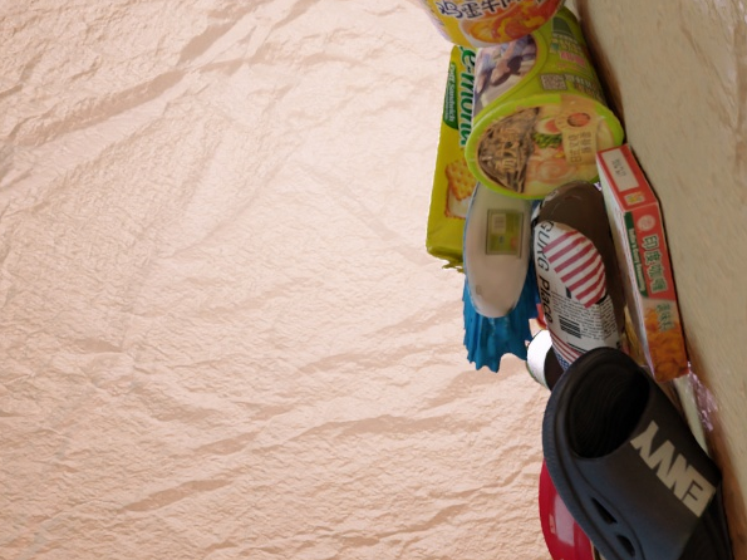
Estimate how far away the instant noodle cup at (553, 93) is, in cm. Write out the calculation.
Edge pixels: (481, 48), (545, 196)
True span ≈ 11.8 cm
Apparent span = √((545 - 481)² + (196 - 48)²) = 161 px
Focal length ≈ 1150 px
Depth = focal length × true span / apparent span = 1150 × 11.8 / 161 = 84.3 cm
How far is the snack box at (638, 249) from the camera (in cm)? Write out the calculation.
Edge pixels: (620, 145), (670, 381)
True span ≈ 16.8 cm
Apparent span = √((670 - 620)² + (381 - 145)²) = 241 px
Depth = focal length × true span / apparent span = 1150 × 16.8 / 241 = 80.2 cm
